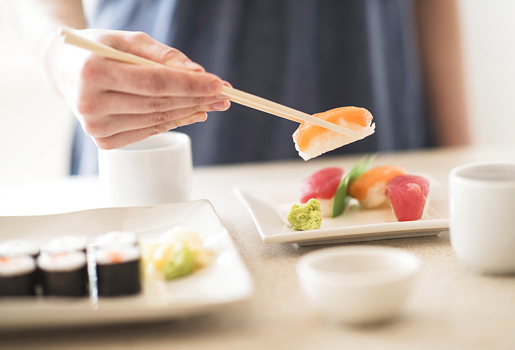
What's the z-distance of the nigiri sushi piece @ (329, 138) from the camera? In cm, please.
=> 55.0 cm from the camera.
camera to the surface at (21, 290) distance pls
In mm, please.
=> The camera is 432 mm from the surface at (21, 290).
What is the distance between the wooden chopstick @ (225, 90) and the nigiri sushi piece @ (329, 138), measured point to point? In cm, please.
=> That's roughly 9.7 cm.
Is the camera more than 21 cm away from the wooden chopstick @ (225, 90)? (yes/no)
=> yes
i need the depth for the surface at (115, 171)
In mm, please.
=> Estimated at 580 mm.
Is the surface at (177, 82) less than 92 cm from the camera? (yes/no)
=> yes
